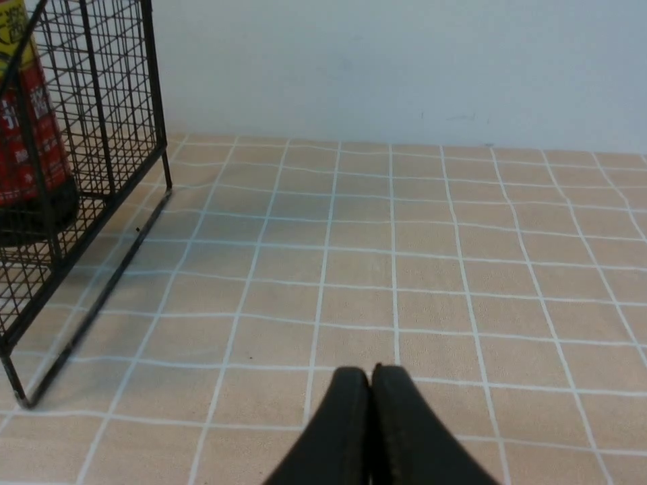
- 3D dist the surface at 406,48 to the surface at 159,267: 30.1 centimetres
- the surface at 600,153 ↔ the surface at 224,305 distance: 42.5 centimetres
- the surface at 637,381/the surface at 600,153 farther from lens: the surface at 600,153
- proximity winner the surface at 224,305 vs the surface at 603,56: the surface at 224,305
